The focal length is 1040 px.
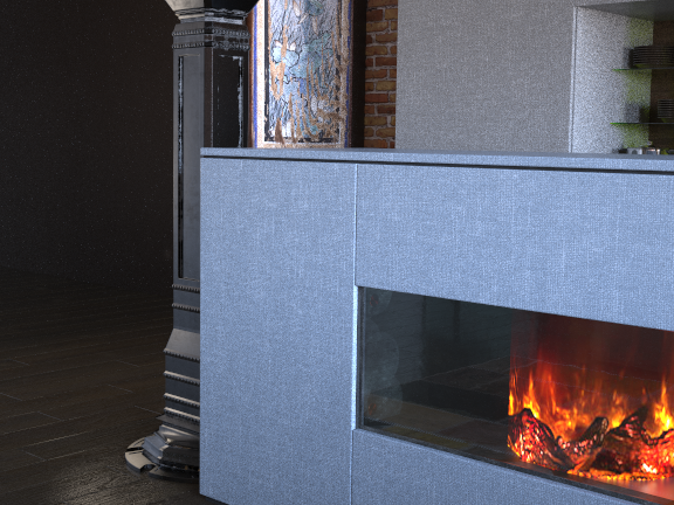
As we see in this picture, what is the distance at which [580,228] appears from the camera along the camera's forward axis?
1.74 m

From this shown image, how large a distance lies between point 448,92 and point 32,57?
2.91 m

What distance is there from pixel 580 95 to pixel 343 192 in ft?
8.31

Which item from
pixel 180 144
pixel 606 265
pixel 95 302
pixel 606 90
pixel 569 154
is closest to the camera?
pixel 606 265

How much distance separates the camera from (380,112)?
19.4 feet

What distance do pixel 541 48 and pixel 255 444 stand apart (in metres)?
2.64

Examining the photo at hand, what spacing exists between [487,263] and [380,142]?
411 centimetres

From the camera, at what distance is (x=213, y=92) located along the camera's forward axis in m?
2.64

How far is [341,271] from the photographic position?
2123 millimetres

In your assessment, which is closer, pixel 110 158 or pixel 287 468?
pixel 287 468

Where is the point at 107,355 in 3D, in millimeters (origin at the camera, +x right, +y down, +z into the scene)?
(-904, 407, 4072)

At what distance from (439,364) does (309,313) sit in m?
0.33

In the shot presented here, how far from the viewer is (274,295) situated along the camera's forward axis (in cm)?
226

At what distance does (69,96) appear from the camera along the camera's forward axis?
608 centimetres

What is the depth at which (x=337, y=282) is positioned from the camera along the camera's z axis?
2.13 m

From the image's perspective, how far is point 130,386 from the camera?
3.59m

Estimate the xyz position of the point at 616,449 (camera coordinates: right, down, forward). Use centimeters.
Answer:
(47, 33, 175)

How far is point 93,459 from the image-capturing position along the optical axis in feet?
9.10

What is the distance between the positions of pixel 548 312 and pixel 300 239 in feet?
2.00

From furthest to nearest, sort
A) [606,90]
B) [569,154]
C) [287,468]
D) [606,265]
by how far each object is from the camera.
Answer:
[606,90] → [287,468] → [569,154] → [606,265]

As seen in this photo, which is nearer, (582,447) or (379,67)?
(582,447)

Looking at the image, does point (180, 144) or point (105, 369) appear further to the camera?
point (105, 369)

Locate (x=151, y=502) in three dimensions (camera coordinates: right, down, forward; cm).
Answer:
(-44, 59, 247)
